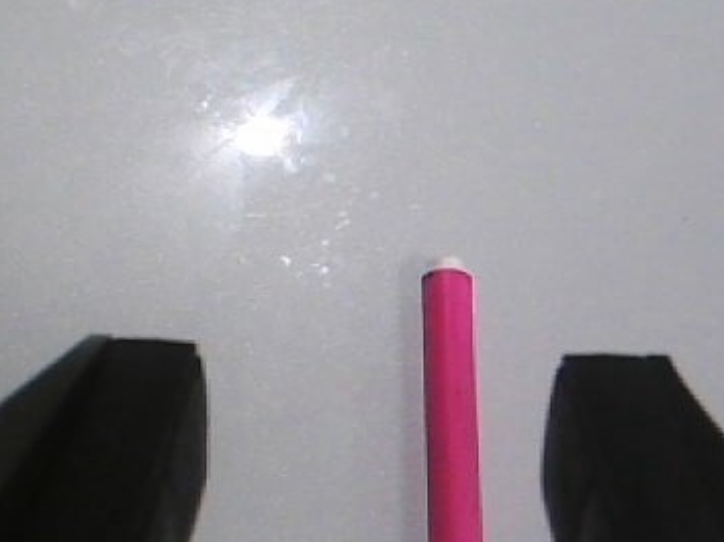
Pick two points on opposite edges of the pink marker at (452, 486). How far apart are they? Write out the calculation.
Real size: about 1.5 cm
Endpoints: (427, 487), (480, 485)
Size in the image = sqrt((480 - 427)^2 + (487 - 485)^2) = 53 px
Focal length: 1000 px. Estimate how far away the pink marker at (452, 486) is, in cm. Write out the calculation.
Depth = focal length * real size / size in the image = 1000 * 1.5 / 53 = 28.3 cm
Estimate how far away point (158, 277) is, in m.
0.320
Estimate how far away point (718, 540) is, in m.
0.083
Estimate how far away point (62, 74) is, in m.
0.351
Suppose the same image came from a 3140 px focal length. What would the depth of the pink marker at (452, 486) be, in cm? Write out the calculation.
Depth = focal length * real size / size in the image = 3140 * 1.5 / 53 = 88.9 cm
